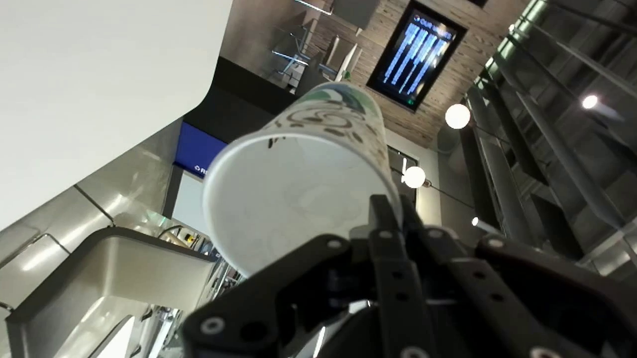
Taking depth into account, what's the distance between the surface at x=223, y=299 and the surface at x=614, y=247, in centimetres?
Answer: Roughly 346.3 cm in a straight line.
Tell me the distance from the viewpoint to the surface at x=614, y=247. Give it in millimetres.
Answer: The depth is 2721 mm.
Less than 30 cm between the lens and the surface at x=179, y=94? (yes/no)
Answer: No
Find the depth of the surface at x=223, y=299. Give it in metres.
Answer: About 0.093 m.
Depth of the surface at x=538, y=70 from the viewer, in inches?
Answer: Somewhere near 190.2 in.
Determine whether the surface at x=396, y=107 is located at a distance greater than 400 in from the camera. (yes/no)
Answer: No
